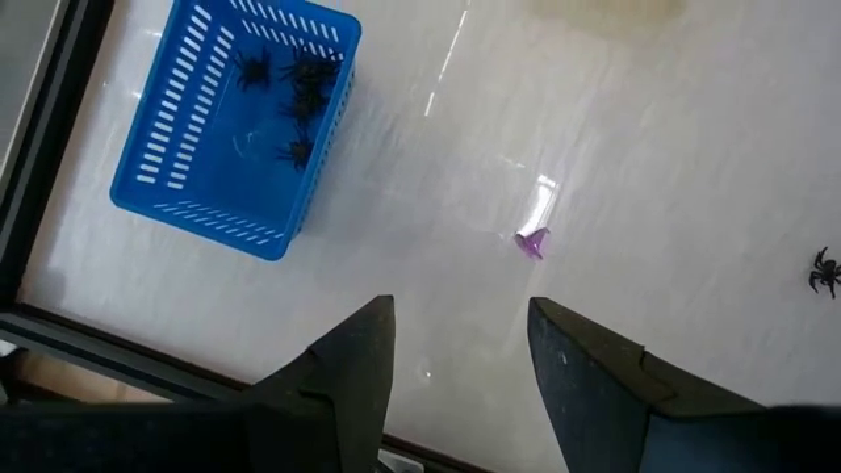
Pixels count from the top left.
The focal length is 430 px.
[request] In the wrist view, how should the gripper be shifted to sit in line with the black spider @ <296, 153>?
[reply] 0.102 m left, 0.011 m up.
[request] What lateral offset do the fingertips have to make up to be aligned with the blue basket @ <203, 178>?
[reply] 0.170 m left.
